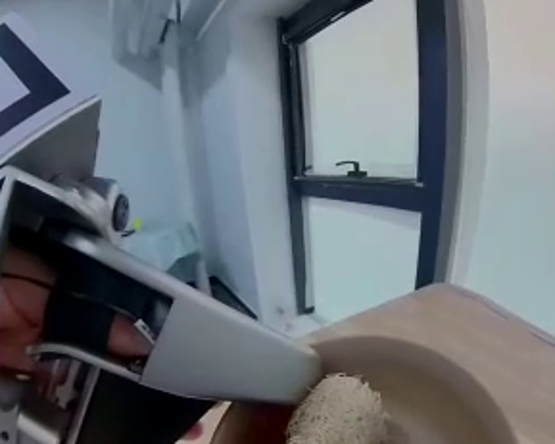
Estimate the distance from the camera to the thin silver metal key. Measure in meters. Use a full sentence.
I'd need a view that shows the thin silver metal key, and this one doesn't.

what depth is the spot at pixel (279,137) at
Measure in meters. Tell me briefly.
Approximately 1.540 m.

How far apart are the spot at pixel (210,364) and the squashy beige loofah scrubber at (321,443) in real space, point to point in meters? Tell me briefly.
Just about 0.053 m.

